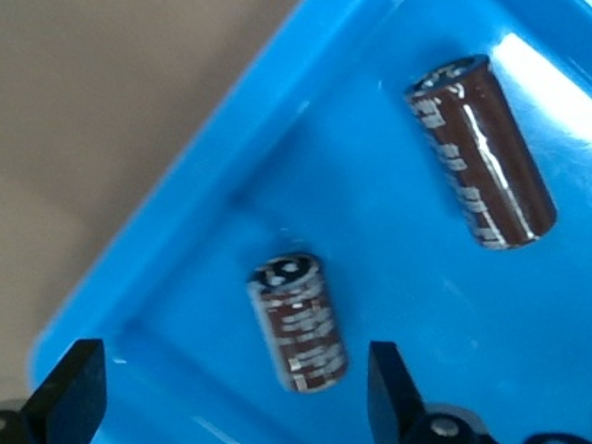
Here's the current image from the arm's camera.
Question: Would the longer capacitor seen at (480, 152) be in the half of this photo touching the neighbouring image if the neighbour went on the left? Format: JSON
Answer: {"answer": "no"}

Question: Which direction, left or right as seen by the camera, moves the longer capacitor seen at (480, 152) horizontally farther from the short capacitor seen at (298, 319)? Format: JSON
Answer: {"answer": "right"}

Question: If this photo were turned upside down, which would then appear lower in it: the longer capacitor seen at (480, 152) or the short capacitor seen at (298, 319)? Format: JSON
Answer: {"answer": "the longer capacitor"}

